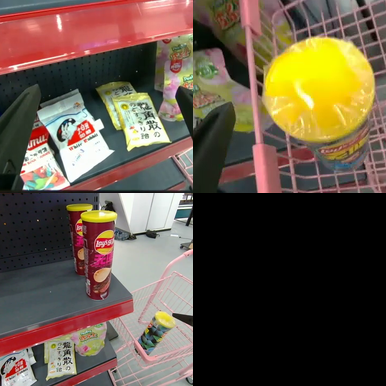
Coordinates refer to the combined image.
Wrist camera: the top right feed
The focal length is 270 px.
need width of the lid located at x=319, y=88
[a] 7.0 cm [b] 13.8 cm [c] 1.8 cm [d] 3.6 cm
a
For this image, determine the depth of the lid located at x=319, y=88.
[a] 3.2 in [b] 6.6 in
b
